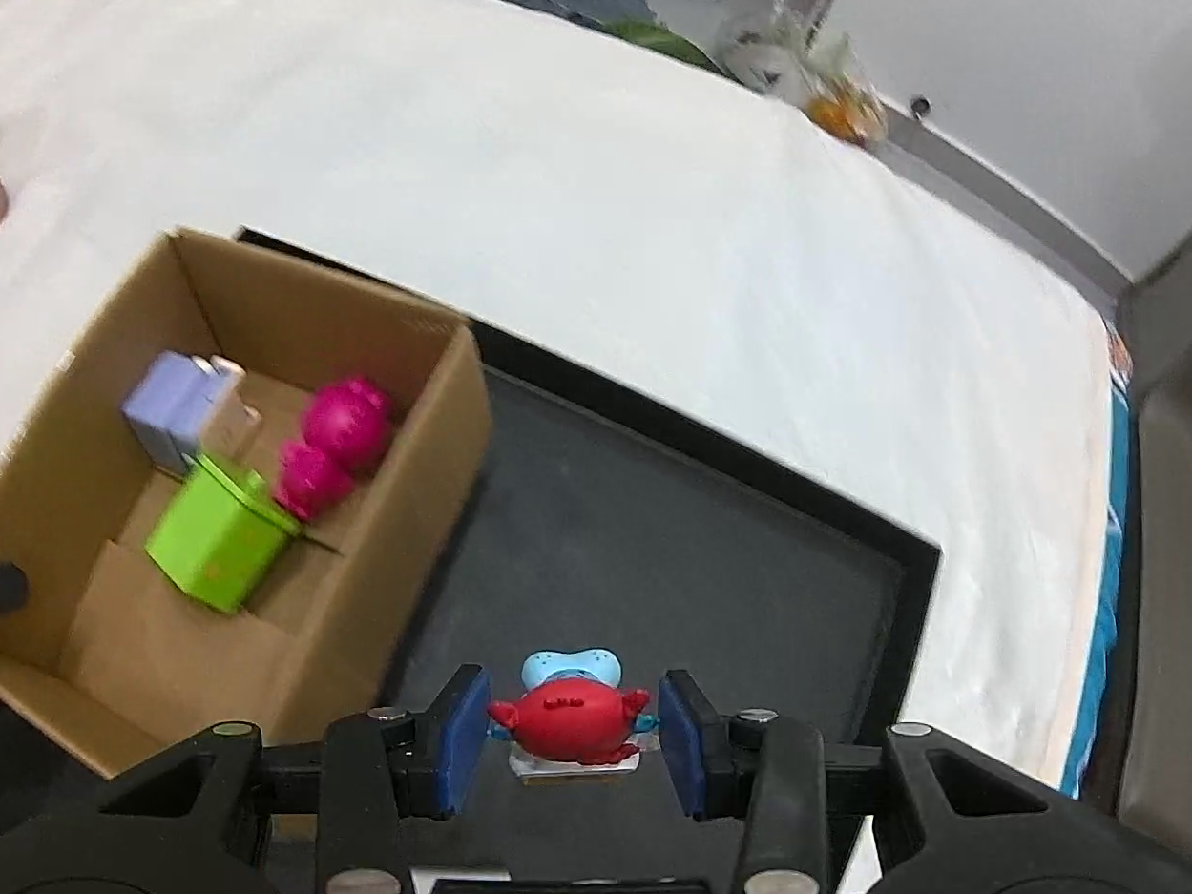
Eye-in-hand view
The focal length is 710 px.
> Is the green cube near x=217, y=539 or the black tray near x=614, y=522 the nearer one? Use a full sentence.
Between the green cube near x=217, y=539 and the black tray near x=614, y=522, the one more in the foreground is the green cube.
